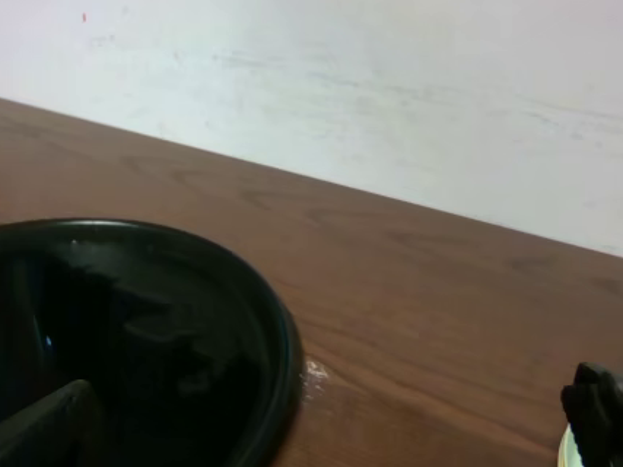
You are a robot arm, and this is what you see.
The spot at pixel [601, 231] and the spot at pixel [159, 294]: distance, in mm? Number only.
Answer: 497
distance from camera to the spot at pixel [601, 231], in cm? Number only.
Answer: 54.9
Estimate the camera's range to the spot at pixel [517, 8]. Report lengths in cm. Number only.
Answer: 48.9
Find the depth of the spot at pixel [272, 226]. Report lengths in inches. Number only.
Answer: 21.3
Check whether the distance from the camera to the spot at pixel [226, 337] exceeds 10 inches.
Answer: yes
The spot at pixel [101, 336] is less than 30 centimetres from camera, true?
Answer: no
